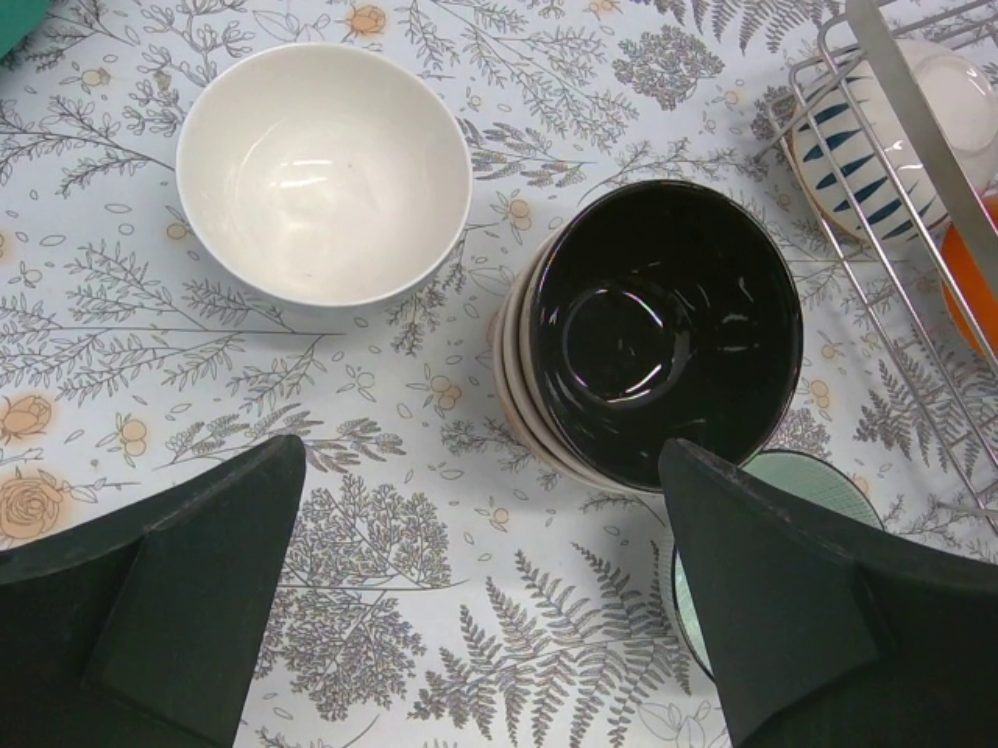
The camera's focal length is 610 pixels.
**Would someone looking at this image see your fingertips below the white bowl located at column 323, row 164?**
Yes.

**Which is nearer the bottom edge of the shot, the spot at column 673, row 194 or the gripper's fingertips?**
The gripper's fingertips.

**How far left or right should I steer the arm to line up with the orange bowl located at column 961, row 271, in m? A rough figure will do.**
Right: 0.24 m.

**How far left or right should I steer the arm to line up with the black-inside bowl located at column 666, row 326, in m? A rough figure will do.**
Right: 0.08 m.

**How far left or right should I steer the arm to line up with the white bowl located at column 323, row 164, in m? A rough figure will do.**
Left: 0.08 m.

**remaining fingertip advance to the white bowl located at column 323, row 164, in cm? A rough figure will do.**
Around 18 cm.

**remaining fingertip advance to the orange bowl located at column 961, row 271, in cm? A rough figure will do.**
Around 16 cm.

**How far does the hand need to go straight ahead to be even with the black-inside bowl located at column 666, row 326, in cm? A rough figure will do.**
Around 11 cm.

